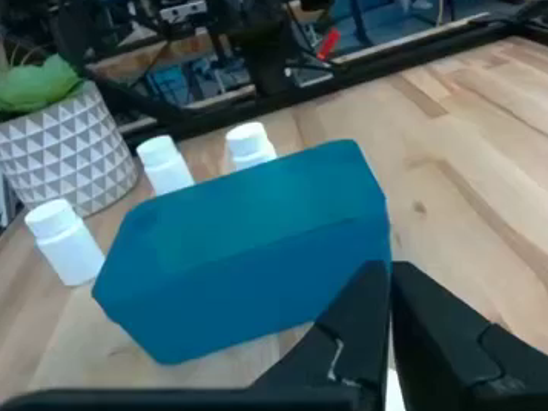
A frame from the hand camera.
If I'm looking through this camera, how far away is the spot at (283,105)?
73.3 cm

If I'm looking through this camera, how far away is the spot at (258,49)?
70.4 cm

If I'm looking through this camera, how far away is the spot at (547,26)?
64.8 cm

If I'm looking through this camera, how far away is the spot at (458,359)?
6.2 cm

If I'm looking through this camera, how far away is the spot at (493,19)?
72.7 cm

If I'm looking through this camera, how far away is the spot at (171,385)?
32.2 cm

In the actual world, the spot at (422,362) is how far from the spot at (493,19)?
78.8 cm

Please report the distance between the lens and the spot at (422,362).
7.5 cm

